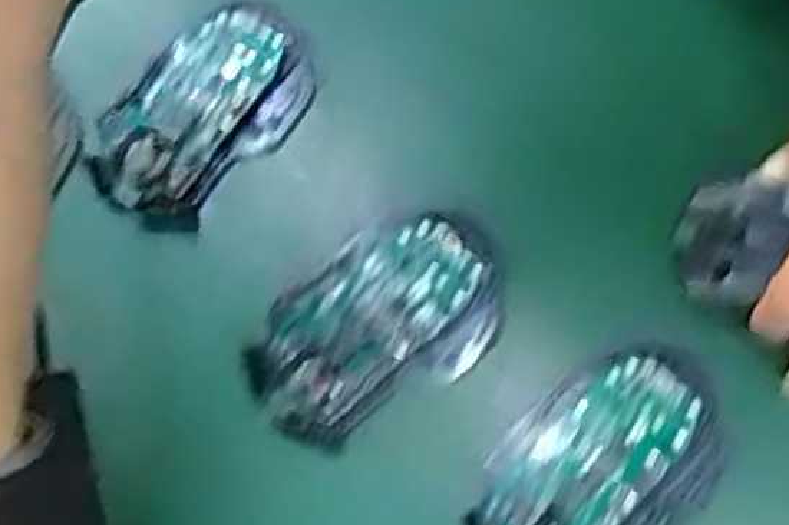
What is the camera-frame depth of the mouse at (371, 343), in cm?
47.6
